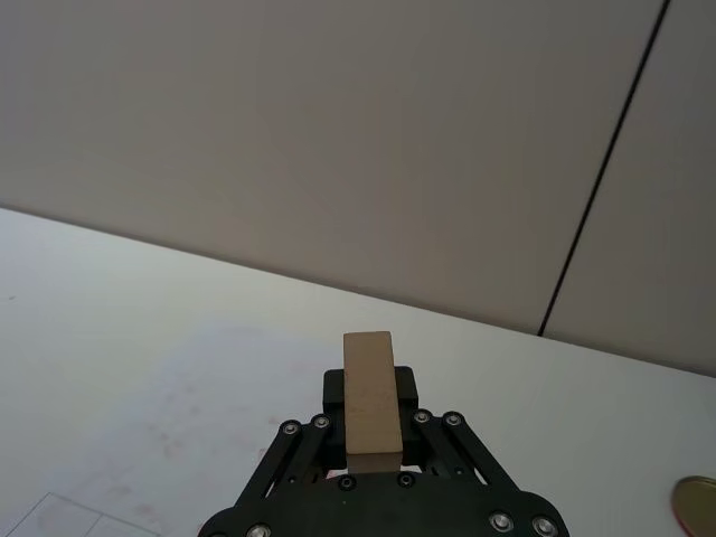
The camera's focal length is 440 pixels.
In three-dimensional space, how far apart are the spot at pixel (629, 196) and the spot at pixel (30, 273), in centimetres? My estimate is 63.4cm.
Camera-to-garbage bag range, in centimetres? The camera can't see the garbage bag from here.
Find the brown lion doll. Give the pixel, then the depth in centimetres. I can't see the brown lion doll here.
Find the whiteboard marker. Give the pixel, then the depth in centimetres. No whiteboard marker in view, so I can't say.
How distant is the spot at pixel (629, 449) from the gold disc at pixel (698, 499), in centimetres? Close to 5.7cm.
